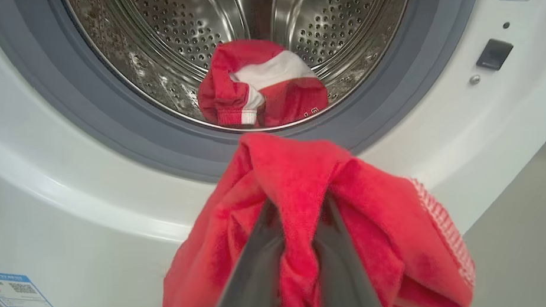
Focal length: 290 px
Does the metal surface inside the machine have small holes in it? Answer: Yes, the metal inside the machine is dotted with small holes.
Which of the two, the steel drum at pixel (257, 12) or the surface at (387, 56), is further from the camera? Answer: The steel drum at pixel (257, 12).
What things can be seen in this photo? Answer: A white front-loading washing machine, red and white fabric in its drum, a red cloth held by a dark gripper, and part of a label are in view.
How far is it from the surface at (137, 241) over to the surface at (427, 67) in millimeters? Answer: 320 millimeters.
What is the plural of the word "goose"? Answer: The plural of "goose" is "geese".
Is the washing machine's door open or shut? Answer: Open
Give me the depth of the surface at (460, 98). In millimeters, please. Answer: 229 millimeters.
